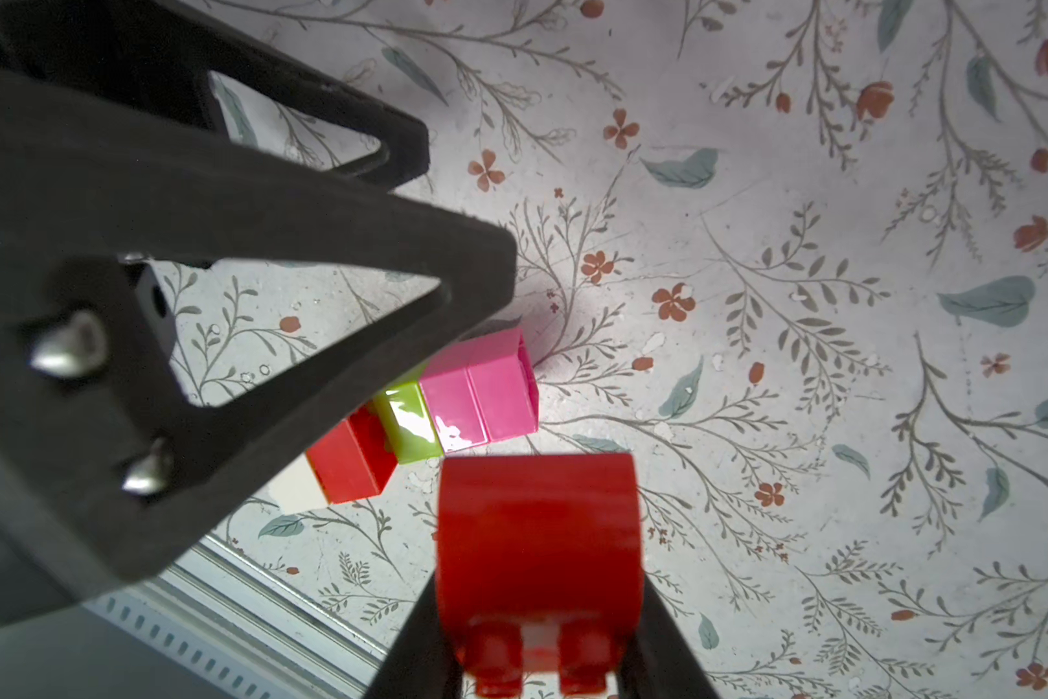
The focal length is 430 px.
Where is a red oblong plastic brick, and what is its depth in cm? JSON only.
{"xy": [537, 518], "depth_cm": 7.0}
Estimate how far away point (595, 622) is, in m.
0.07
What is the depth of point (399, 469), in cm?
23.5
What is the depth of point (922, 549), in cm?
21.5
